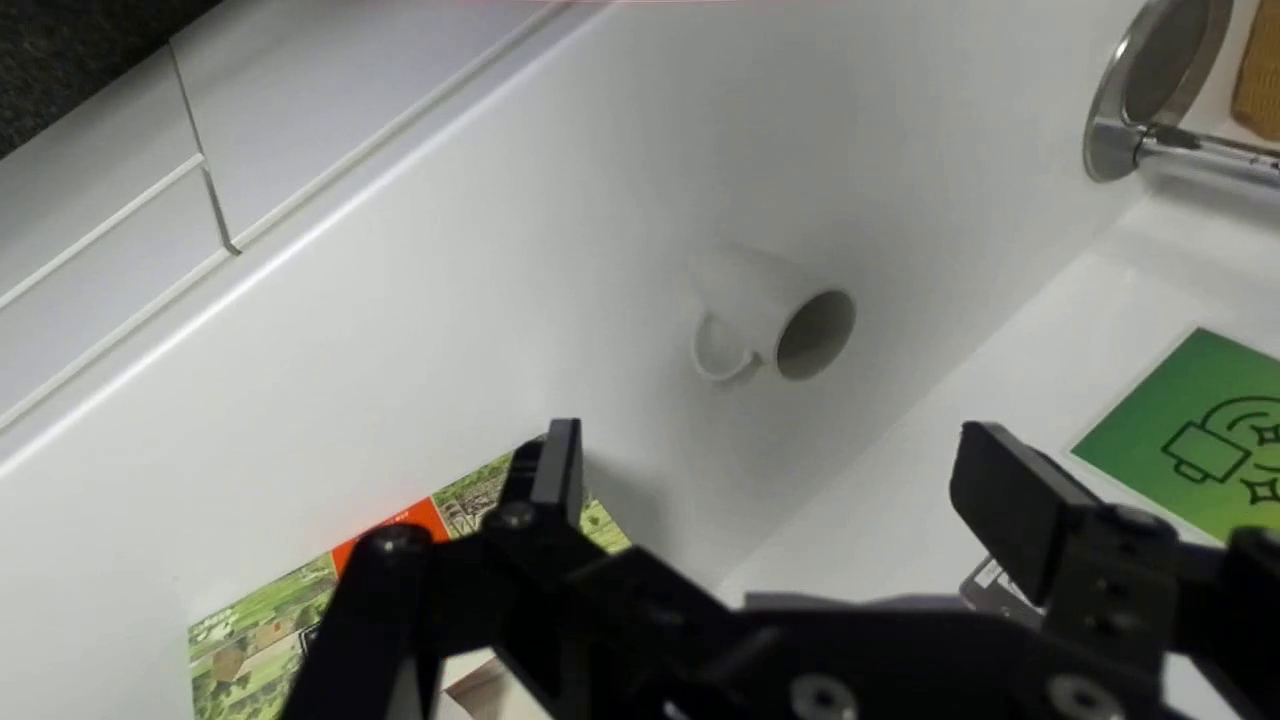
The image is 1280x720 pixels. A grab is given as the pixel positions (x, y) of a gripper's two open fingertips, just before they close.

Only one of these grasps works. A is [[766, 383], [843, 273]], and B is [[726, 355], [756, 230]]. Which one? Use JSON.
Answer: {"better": "A", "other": "slips"}

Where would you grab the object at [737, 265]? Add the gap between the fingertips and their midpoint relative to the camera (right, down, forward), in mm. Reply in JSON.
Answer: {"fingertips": [[755, 377], [825, 256]], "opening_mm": 89, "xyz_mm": [95, -28, 466]}

